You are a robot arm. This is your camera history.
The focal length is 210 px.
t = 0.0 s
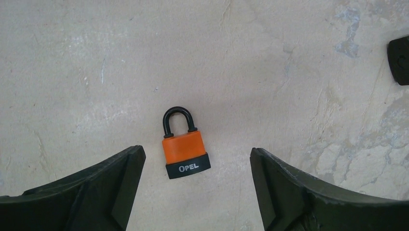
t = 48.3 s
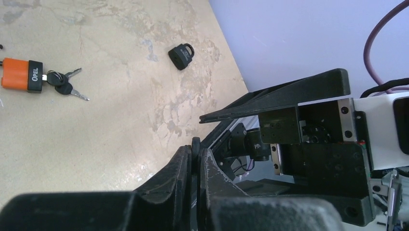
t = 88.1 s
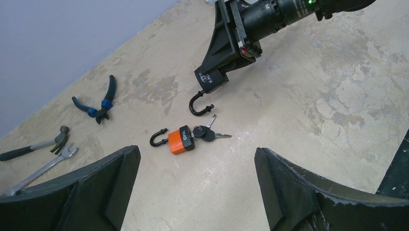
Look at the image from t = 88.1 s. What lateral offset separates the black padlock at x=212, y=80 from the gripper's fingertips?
right 1.8 centimeters

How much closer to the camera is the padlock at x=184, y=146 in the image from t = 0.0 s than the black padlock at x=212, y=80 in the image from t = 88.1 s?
17.2 centimeters

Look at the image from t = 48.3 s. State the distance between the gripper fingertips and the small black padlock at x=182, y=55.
approx. 42.1 centimeters

